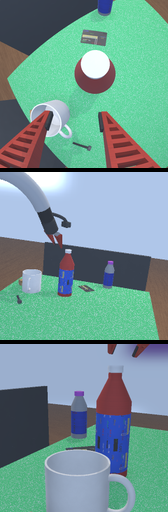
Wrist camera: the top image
1. What 3D move, in the hand's own frame, puts the fingertips on the mug?
a. 0.095 m to the left; 0.203 m down; 0.160 m forward
b. 0.095 m to the left; 0.203 m up; 0.160 m forward
c. 0.095 m to the right; 0.203 m up; 0.160 m forward
d. 0.095 m to the right; 0.203 m down; 0.160 m forward
a. 0.095 m to the left; 0.203 m down; 0.160 m forward
2. What 3D move, in the hand's own frame, puts the fingertips on the bottle @ (95, 70)?
a. 0.019 m to the right; 0.027 m up; 0.034 m forward
b. 0.019 m to the right; 0.027 m down; 0.034 m forward
a. 0.019 m to the right; 0.027 m up; 0.034 m forward
3. What 3D move, in the hand's own frame, puts the fingertips on the card?
a. 0.036 m to the left; 0.041 m up; 0.302 m forward
b. 0.036 m to the left; 0.041 m down; 0.302 m forward
c. 0.036 m to the right; 0.041 m up; 0.302 m forward
d. 0.036 m to the right; 0.041 m down; 0.302 m forward
c. 0.036 m to the right; 0.041 m up; 0.302 m forward
4. How far must the end effector move forward until its tips are level with the bolt?
a. 0.205 m
b. 0.104 m
b. 0.104 m
5. Looking through the gripper camera, what's the vertical distance between the gripper's aim line and the bolt?
a. 0.269 m down
b. 0.269 m up
a. 0.269 m down
